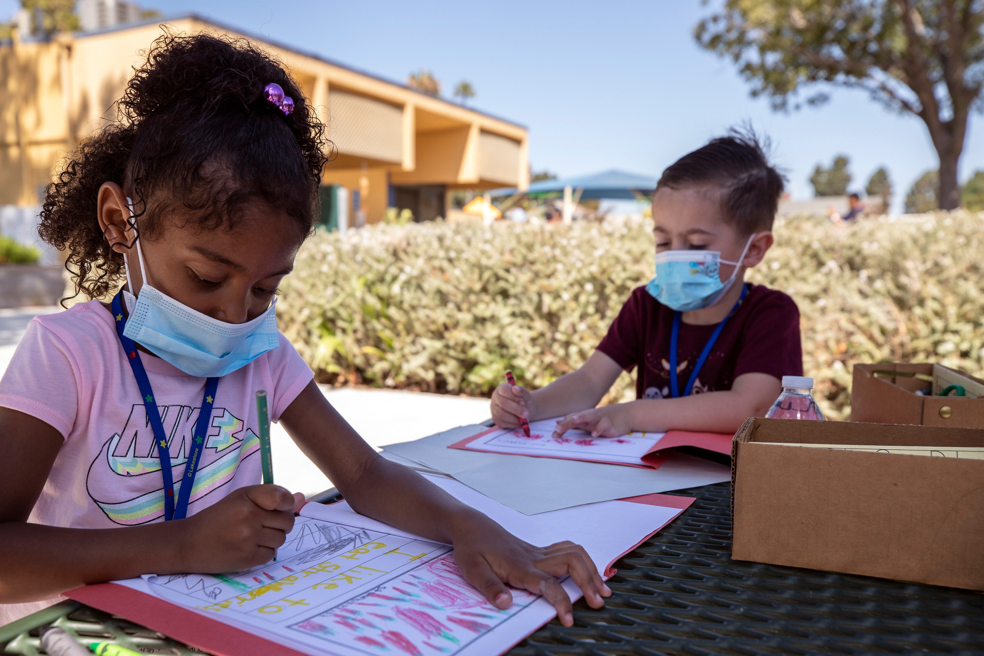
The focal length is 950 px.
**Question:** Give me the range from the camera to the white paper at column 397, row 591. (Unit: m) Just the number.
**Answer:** 0.737

